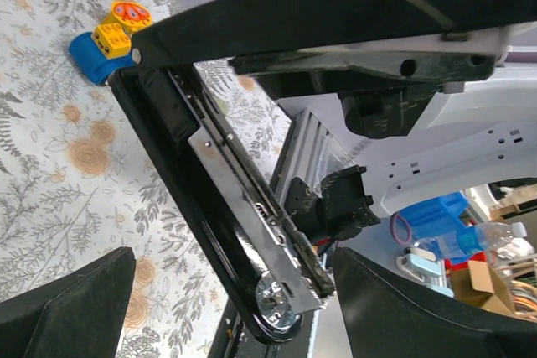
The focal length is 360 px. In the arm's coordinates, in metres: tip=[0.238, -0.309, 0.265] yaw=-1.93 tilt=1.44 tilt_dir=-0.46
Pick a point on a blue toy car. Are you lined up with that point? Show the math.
Blue toy car: at (96, 66)
Spot straight below the gripper: (58, 337)
Error right in the picture ≈ -0.041 m, after correcting for the viewing angle (in raw pixels, the point is right of the landing spot)
Error up in the picture ≈ 0.296 m
Picture right, in the arm's axes = (cos(yaw), sin(yaw)) = (cos(-1.93), sin(-1.93)) = (-0.352, -0.936)
Picture up, in the arm's axes = (-sin(yaw), cos(yaw)) = (0.936, -0.352)
Move = error right × picture right + error up × picture up = -0.041 × (-0.352, -0.936) + 0.296 × (0.936, -0.352) = (0.291, -0.066) m
Target = tip + move = (0.238, -0.309) + (0.291, -0.066) = (0.529, -0.375) m
Distance to move = √(0.291² + (-0.066)²) = 0.298 m
Lined up (within 0.02 m)? 0.298 ≥ 0.02, so no
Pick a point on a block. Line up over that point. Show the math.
Block: at (111, 39)
Spot straight below the gripper: (58, 337)
Error right in the picture ≈ -0.038 m, after correcting for the viewing angle (in raw pixels, the point is right of the landing spot)
Error up in the picture ≈ 0.312 m
Picture right, in the arm's axes = (cos(yaw), sin(yaw)) = (cos(-1.93), sin(-1.93)) = (-0.352, -0.936)
Picture up, in the arm's axes = (-sin(yaw), cos(yaw)) = (0.936, -0.352)
Move = error right × picture right + error up × picture up = -0.038 × (-0.352, -0.936) + 0.312 × (0.936, -0.352) = (0.305, -0.074) m
Target = tip + move = (0.238, -0.309) + (0.305, -0.074) = (0.543, -0.383) m
Distance to move = √(0.305² + (-0.074)²) = 0.314 m
Lined up before the move (within 0.02 m)? 0.314 ≥ 0.02, so no
